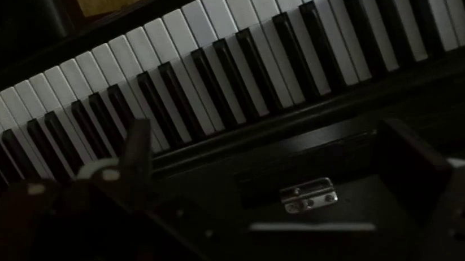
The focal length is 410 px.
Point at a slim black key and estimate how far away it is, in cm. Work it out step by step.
Location: (308, 11)
Opposite edges: (305, 3), (340, 91)
Apparent size = √((340 − 305)² + (91 − 3)²) = 95 px
Physical size ≈ 10.0 cm
Depth = focal length × physical size / apparent size = 410 × 10.0 / 95 = 43.2 cm
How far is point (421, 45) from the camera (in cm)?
40.7
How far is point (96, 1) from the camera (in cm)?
125.6
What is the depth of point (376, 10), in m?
0.404
